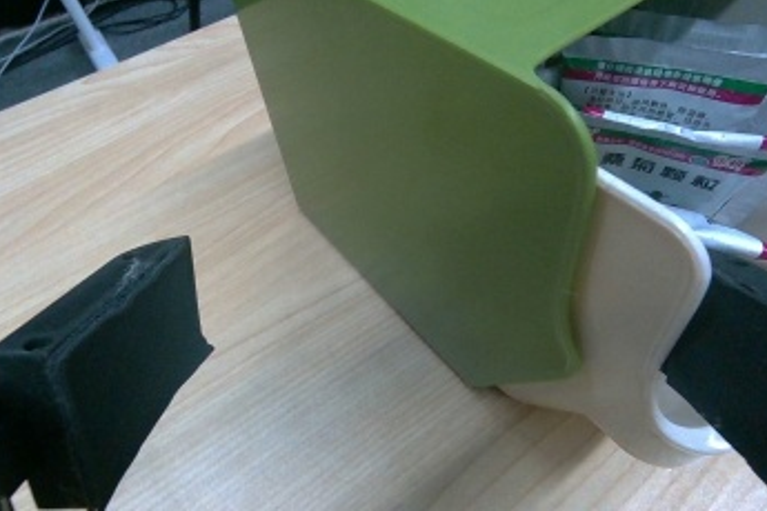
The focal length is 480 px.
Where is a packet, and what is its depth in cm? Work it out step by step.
Location: (710, 172)
Opposite edges: (695, 209), (706, 132)
Size in pixels = √((706 − 695)² + (209 − 132)²) = 78 px
Physical size ≈ 2.2 cm
Depth = focal length × physical size ÷ size in pixels = 480 × 2.2 ÷ 78 = 13.5 cm
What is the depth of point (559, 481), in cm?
15.6
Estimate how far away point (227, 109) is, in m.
0.294
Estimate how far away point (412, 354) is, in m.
0.188
